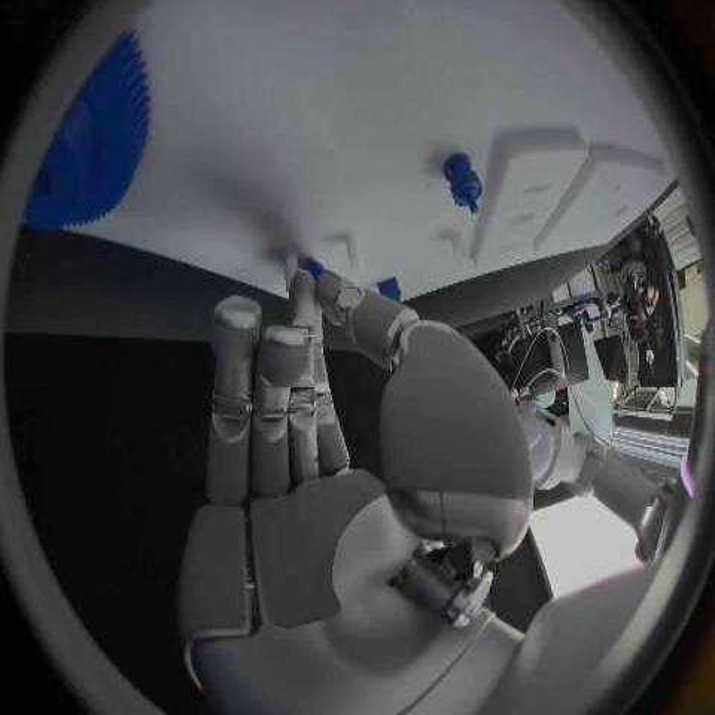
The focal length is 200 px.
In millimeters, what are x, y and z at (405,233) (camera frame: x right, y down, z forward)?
(36, -68, 124)

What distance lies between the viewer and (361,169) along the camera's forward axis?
0.243 ft

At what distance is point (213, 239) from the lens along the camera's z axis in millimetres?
88

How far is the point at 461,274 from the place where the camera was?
0.203 metres

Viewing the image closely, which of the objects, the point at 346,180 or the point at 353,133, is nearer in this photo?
the point at 353,133

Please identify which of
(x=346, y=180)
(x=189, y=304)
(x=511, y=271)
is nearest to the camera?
(x=346, y=180)

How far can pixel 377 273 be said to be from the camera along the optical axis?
174mm

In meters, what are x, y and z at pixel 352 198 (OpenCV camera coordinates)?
(0.000, -0.064, 0.090)

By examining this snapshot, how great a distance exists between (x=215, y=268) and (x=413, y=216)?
0.131 meters

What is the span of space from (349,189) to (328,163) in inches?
0.71

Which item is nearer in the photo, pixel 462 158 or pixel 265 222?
pixel 462 158

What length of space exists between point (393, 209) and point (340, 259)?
0.053m

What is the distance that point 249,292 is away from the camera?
0.153m

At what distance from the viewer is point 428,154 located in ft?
0.224

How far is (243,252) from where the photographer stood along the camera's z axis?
0.348ft

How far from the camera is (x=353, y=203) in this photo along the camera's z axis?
93mm

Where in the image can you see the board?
[300, 105]

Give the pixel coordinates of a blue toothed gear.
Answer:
(90, 134)

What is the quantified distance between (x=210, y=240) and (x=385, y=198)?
0.097 metres
